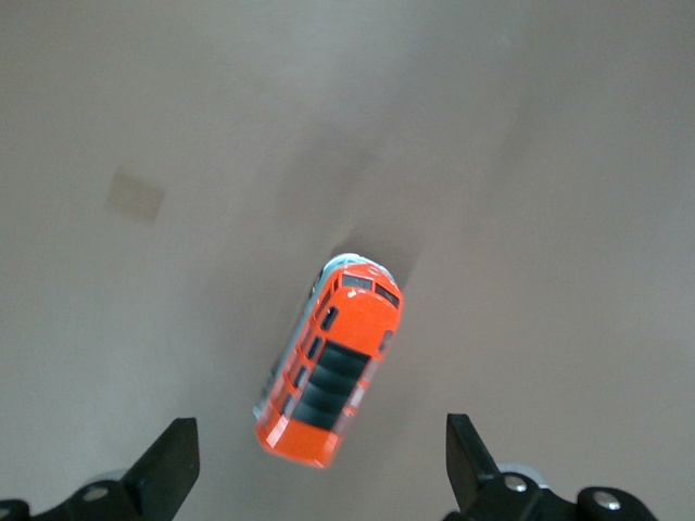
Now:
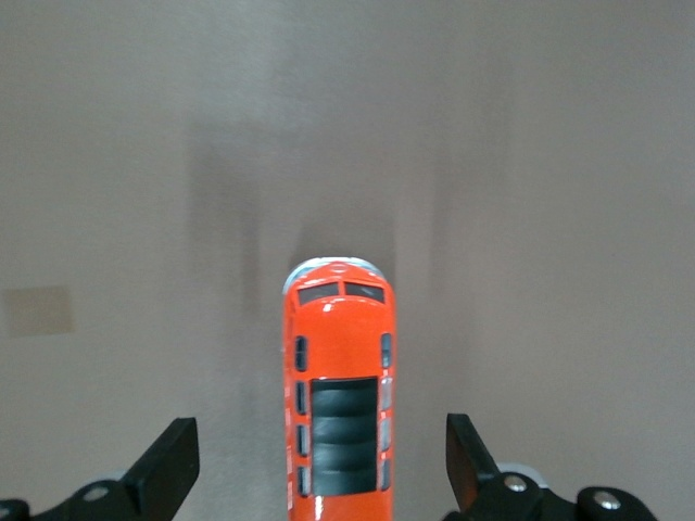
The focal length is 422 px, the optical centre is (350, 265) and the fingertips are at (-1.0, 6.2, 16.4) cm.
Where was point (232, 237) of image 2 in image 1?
[306, 210]
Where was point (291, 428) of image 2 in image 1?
[294, 363]
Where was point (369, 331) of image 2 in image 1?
[379, 324]
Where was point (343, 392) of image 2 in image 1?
[344, 357]
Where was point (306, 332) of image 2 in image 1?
[339, 306]
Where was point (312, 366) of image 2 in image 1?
[332, 330]
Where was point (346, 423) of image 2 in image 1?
[336, 378]
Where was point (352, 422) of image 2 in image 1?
[340, 379]
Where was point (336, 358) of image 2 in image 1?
[350, 333]
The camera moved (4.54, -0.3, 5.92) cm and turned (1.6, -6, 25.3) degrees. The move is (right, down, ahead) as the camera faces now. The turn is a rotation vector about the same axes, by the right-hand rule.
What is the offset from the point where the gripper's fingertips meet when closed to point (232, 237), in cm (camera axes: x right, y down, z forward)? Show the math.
In image 1: (306, 210)
Lens distortion: small
With the camera's turn undone = (306, 210) rotated by (-1.6, 6, -25.3) degrees = (333, 236)
Parallax in x = 333 - 232 = 101 px
Pixels from centre = 333 - 350 = -17 px
Depth = (focal length * move right - pixels from centre * move ahead) / parallax = (422 * 4.54 - (-17) * 5.92) / 101 = (1915.88 - (-100.64)) / 101 = 2016.52 / 101 = 20.0 cm
Right of the camera = (x - centre x) * depth / focal length = (232 - 350) * 20.0 / 422 = -5.6 cm
Down from the camera = (y - centre y) * depth / focal length = (237 - 265) * 20.0 / 422 = -1.3 cm
From the fingertips = (right, down, depth) - fingertips = (-5.6, -1.3, 20.0) - (-1.0, 6.2, 16.4) = (-4.6, -7.5, 3.6) cm
If I closed now, would that point be between the fingertips? no
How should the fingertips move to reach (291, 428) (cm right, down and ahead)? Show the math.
In image 1: (294, 363)
Lens distortion: small
With the camera's turn undone = (294, 363) rotated by (-1.6, 6, -25.3) degrees = (387, 380)
Parallax in x = 387 - 291 = 96 px
Pixels from centre = 387 - 350 = 37 px
Depth = (focal length * move right - pixels from centre * move ahead) / parallax = (422 * 4.54 - 37 * 5.92) / 96 = (1915.88 - 219.04) / 96 = 1696.84 / 96 = 17.7 cm
Right of the camera = (x - centre x) * depth / focal length = (291 - 350) * 17.7 / 422 = -2.5 cm
Down from the camera = (y - centre y) * depth / focal length = (428 - 265) * 17.7 / 422 = 6.8 cm
From the fingertips = (right, down, depth) - fingertips = (-2.5, 6.8, 17.7) - (-1.0, 6.2, 16.4) = (-1.5, 0.6, 1.3) cm
If I closed now, would that point be between the fingertips? maybe
